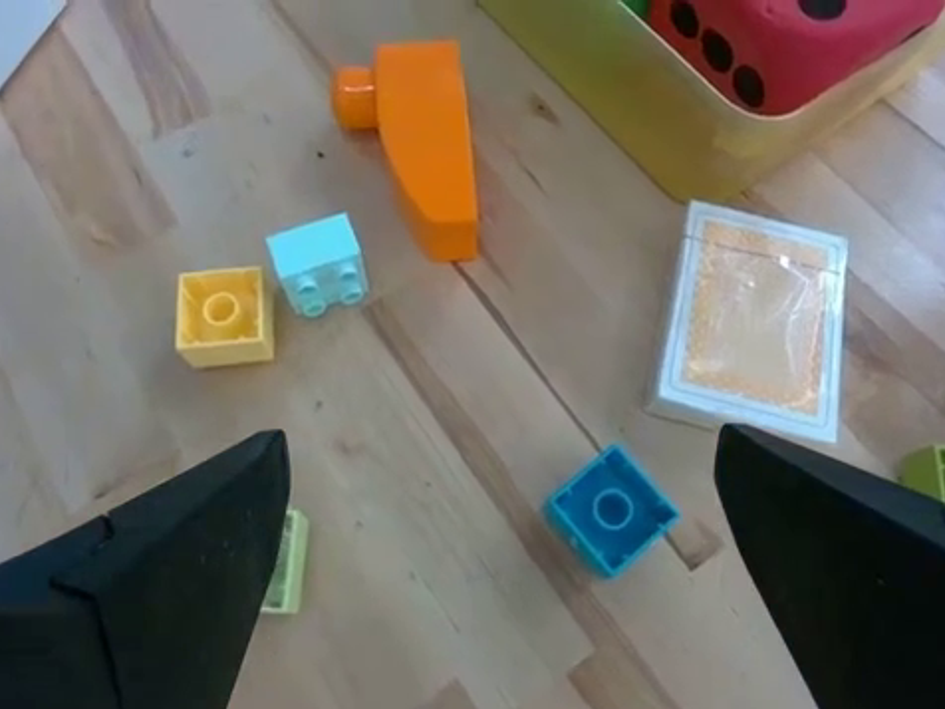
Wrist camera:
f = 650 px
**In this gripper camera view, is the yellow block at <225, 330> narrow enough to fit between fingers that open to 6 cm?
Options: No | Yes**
Yes

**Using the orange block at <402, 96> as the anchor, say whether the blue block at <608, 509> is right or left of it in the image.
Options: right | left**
right

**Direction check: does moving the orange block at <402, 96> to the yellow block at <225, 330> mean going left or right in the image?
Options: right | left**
left

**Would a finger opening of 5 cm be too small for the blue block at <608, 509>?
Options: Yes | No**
No

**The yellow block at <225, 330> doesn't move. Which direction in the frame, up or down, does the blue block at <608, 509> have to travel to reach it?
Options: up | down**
up

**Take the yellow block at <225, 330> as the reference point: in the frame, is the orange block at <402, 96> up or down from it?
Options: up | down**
up

